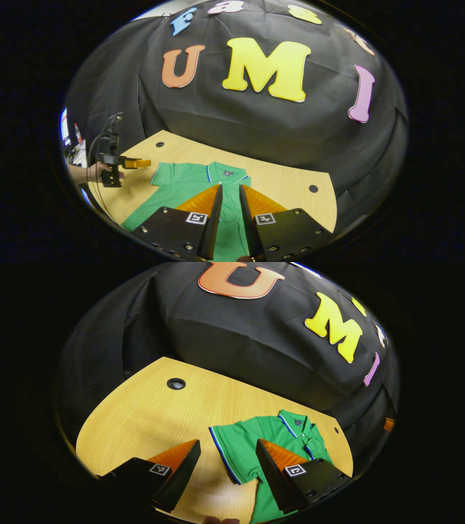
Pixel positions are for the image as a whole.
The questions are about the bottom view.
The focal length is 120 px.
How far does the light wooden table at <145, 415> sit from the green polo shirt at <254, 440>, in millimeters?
approximately 246 mm
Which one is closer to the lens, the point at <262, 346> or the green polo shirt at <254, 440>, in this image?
the green polo shirt at <254, 440>
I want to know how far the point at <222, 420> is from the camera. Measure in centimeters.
approximately 26.0 cm
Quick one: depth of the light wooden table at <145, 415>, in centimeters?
approximately 18.9 cm
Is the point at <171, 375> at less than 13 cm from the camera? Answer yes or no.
no
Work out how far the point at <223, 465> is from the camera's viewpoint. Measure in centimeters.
approximately 17.3 cm
